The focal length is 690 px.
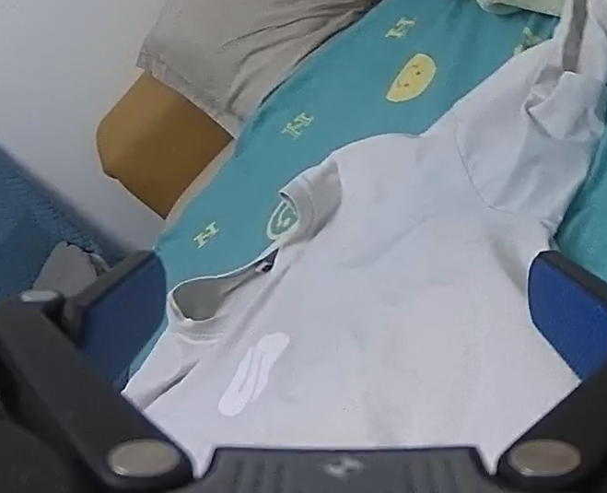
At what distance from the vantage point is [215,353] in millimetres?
668

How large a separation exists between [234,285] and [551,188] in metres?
0.367

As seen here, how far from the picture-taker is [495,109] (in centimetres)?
54.9

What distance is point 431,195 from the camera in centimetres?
54.2

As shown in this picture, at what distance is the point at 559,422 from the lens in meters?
0.067

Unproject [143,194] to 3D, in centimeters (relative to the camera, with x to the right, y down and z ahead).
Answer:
(-30.7, -9.3, 129.4)

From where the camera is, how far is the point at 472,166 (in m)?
0.523

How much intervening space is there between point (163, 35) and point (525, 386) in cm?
97.5

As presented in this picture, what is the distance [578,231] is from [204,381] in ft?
1.243

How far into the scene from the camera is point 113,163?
1.278 metres

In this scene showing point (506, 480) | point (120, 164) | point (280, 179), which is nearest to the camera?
point (506, 480)

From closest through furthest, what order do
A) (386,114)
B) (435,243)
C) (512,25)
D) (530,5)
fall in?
(435,243) → (530,5) → (512,25) → (386,114)

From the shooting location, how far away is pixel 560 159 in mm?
457

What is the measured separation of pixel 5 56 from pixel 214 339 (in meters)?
0.944

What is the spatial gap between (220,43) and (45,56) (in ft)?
1.529

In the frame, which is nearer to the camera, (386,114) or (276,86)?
(386,114)

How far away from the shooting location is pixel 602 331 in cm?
9.9

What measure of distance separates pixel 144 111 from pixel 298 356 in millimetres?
823

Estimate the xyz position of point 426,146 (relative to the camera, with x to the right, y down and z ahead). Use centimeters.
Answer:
(10.7, -8.6, 58.4)

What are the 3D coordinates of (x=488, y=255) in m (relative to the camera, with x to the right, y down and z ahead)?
(0.119, 0.008, 0.435)

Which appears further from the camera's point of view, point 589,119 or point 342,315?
point 342,315

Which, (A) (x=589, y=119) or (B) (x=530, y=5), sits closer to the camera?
(A) (x=589, y=119)

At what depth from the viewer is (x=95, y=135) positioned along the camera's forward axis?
1407 mm
